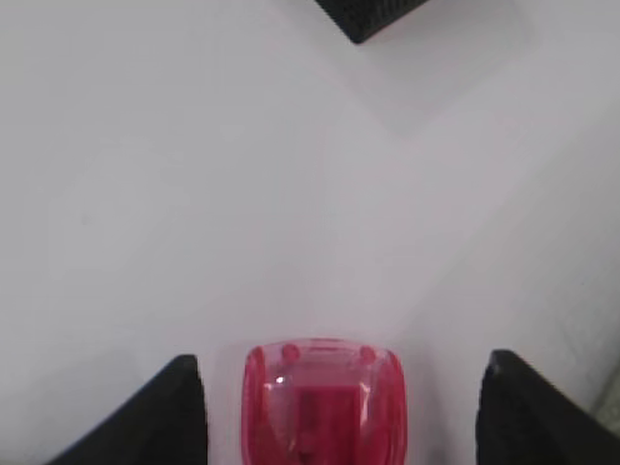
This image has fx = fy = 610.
Prompt: From this vantage point, how far off is the red pencil sharpener (cm)?
Response: 13.6 cm

Prompt: Could you tell me how far to the left or right the red pencil sharpener is from the fingers (cm)?
Response: 0.4 cm left

